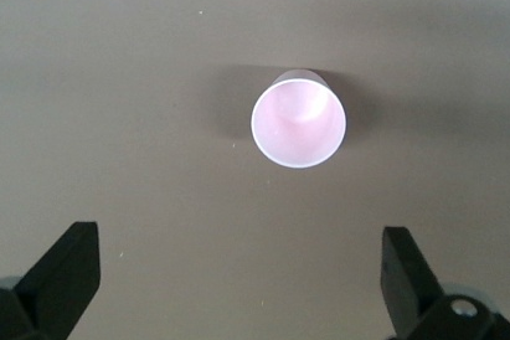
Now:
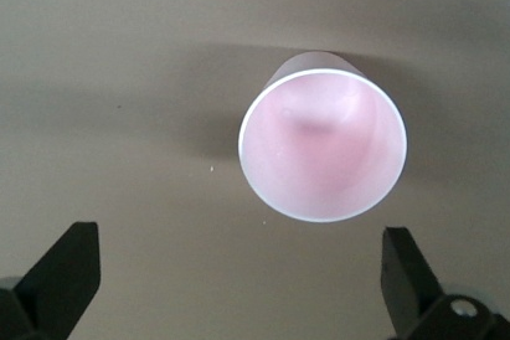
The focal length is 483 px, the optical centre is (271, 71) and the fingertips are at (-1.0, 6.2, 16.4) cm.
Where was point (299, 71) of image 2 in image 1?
[290, 79]
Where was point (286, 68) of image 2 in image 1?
[280, 78]
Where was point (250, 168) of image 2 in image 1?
[259, 137]
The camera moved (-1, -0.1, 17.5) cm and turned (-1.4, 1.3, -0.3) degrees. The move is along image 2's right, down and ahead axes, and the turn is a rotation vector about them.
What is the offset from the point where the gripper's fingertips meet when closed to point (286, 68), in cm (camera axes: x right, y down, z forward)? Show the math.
In image 1: (280, 78)
Lens distortion: small
Without the rotation = (280, 78) rotated by (1.4, -1.3, 0.3) degrees = (269, 66)
Disparity in x = 269 - 286 = -17 px
Pixels from centre = 269 - 271 = -2 px
Depth = (focal length * move right - pixels from centre * move ahead) / disparity = (483 * (-1) - (-2) * 17.5) / (-17) = (-483 - (-35)) / (-17) = -448 / (-17) = 26.4 cm
Right of the camera = (x - centre x) * depth / focal length = (286 - 271) * 26.4 / 483 = 0.8 cm
Down from the camera = (y - centre y) * depth / focal length = (68 - 71) * 26.4 / 483 = -0.2 cm
Offset = (right, down, depth) - fingertips = (0.8, -0.2, 26.4) - (-1.0, 6.2, 16.4) = (1.8, -6.4, 10.0) cm
Would the fingertips close on that exact spot? no
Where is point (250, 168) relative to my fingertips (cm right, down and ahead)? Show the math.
In image 1: (259, 137)
Lens distortion: small
Without the rotation = (259, 137) rotated by (1.4, -1.3, 0.3) degrees = (248, 125)
Disparity in y = 125 - 168 = -43 px
Pixels from centre = 125 - 71 = 54 px
Depth = (focal length * move down - pixels from centre * move ahead) / disparity = (483 * (-0.1) - 54 * 17.5) / (-43) = (-48.3 - 945) / (-43) = -993.3 / (-43) = 23.1 cm
Right of the camera = (x - centre x) * depth / focal length = (250 - 271) * 23.1 / 483 = -1.0 cm
Down from the camera = (y - centre y) * depth / focal length = (168 - 71) * 23.1 / 483 = 4.6 cm
Offset = (right, down, depth) - fingertips = (-1.0, 4.6, 23.1) - (-1.0, 6.2, 16.4) = (0.0, -1.6, 6.7) cm
Would the fingertips close on that exact spot? no
